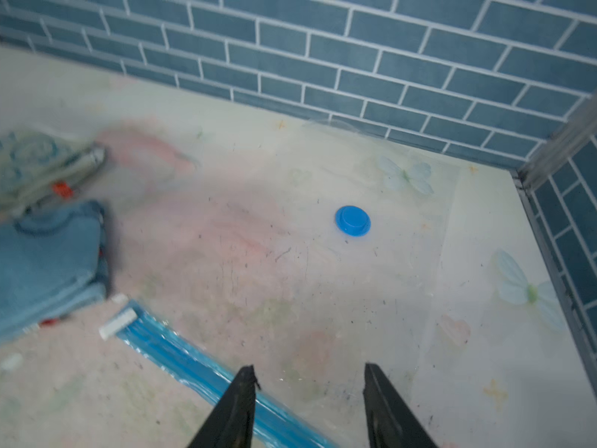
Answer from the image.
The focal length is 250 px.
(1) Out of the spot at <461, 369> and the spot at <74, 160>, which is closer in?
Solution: The spot at <461, 369>.
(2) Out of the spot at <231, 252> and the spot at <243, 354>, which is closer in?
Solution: The spot at <243, 354>.
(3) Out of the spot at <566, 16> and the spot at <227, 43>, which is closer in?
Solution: The spot at <566, 16>.
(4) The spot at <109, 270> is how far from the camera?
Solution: Roughly 299 millimeters.
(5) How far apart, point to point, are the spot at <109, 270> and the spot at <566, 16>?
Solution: Roughly 668 millimeters.
